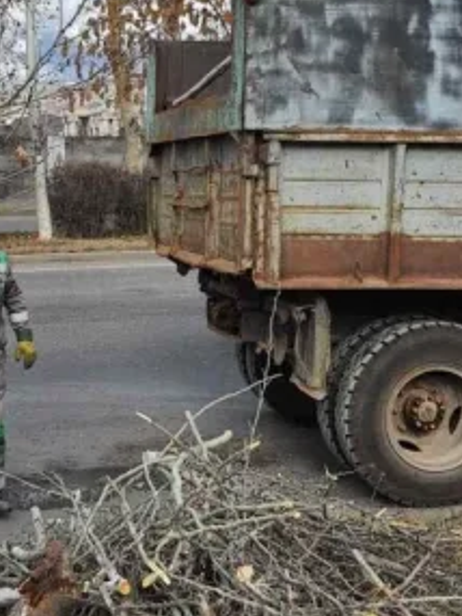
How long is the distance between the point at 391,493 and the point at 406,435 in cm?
31

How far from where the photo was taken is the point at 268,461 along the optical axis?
6.04 meters

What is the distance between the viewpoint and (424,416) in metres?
5.25

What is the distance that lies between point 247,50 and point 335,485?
2346 millimetres

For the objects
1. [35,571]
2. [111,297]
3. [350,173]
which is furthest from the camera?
[111,297]

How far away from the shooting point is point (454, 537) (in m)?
4.49

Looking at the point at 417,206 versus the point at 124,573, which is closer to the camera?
the point at 124,573

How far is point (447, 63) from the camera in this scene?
483 cm

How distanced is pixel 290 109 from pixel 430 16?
0.78 metres

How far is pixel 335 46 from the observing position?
185 inches

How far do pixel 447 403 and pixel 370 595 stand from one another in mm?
1790

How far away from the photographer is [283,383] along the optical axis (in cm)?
677

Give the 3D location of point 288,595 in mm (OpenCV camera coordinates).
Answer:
(180, 921, 3361)

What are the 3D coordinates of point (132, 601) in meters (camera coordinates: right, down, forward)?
(-0.31, 0.91, 3.21)

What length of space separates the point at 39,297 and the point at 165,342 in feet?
10.7

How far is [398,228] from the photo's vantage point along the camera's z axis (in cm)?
495

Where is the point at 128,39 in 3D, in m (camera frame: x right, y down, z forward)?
(-1.59, -4.15, 15.88)

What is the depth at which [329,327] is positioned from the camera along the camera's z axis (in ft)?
16.9

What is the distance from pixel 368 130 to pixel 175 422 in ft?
9.19

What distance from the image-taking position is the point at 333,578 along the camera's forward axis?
373cm

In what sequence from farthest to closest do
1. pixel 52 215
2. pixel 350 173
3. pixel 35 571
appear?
pixel 52 215, pixel 350 173, pixel 35 571

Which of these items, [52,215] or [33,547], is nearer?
[33,547]

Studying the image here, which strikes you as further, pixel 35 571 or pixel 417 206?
pixel 417 206
